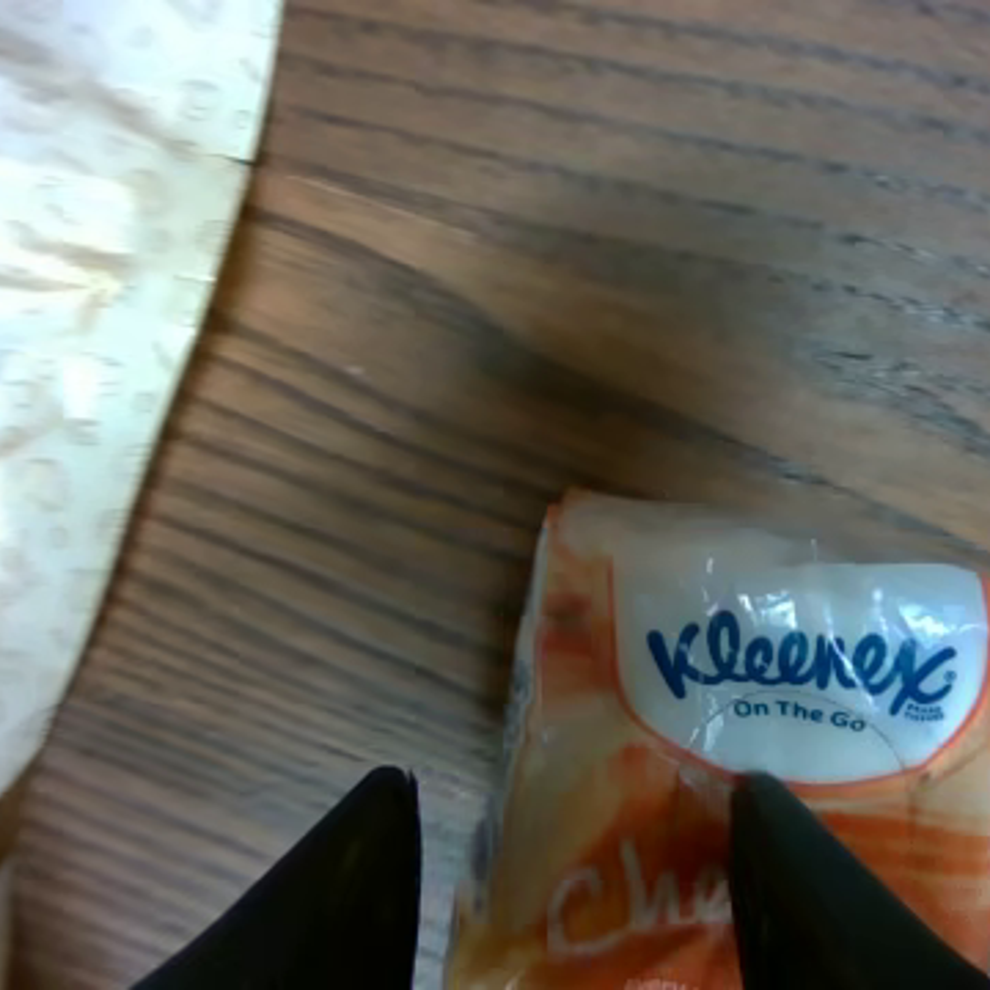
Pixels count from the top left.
Operator: Fingertips to the packet located at (730, 655): how far? Give it in cm. Just the number.
Robot: 2.5
